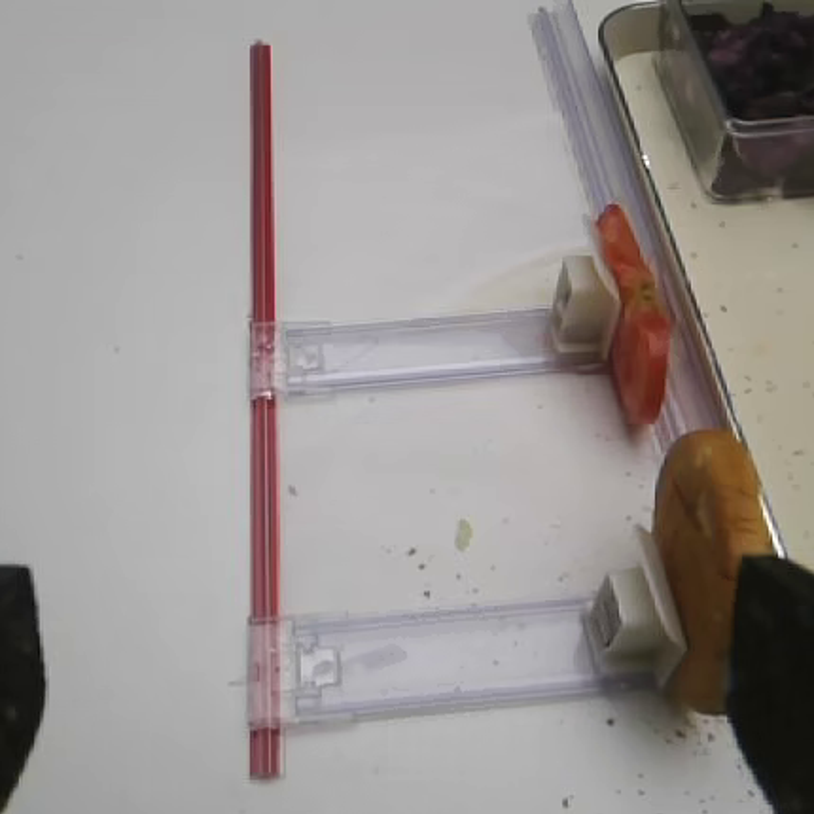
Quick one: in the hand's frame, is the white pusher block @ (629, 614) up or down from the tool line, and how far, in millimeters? 97 mm down
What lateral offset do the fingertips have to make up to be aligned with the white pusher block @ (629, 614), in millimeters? 79 mm right
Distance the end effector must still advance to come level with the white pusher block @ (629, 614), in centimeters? 14.7 cm
